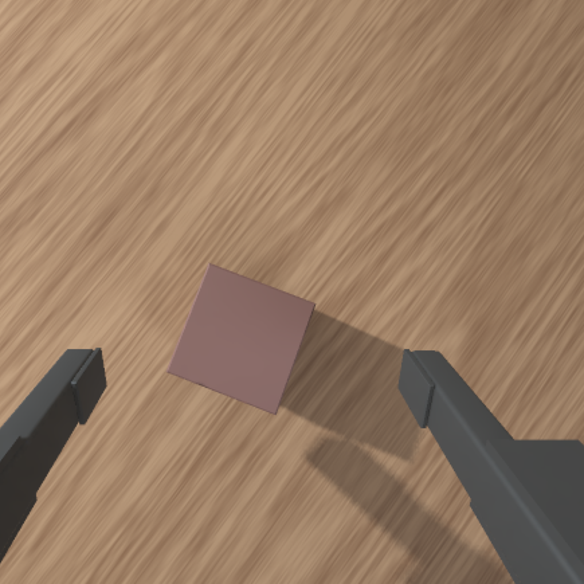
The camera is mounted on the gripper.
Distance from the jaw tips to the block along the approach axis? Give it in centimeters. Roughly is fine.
2 centimetres

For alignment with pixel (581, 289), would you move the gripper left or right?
Right

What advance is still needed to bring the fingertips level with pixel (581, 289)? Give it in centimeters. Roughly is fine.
7 centimetres

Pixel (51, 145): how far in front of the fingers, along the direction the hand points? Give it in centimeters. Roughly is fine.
10 centimetres

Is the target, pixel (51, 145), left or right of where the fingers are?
Left

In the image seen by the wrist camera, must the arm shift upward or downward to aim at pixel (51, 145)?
Up

